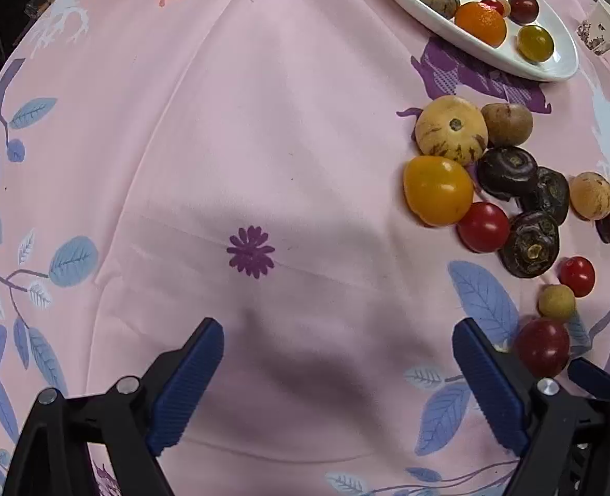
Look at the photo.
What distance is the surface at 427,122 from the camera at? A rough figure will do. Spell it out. One hundred sixty-nine millimetres
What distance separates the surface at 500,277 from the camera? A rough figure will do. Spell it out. One hundred seventy-eight millimetres
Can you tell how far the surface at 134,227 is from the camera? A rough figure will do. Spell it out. One hundred sixty-two millimetres
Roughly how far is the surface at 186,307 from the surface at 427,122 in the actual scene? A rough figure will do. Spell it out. One hundred seventy-two millimetres
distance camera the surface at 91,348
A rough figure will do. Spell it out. One hundred forty-four millimetres
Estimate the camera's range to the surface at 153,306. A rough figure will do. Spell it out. One hundred fifty-five millimetres
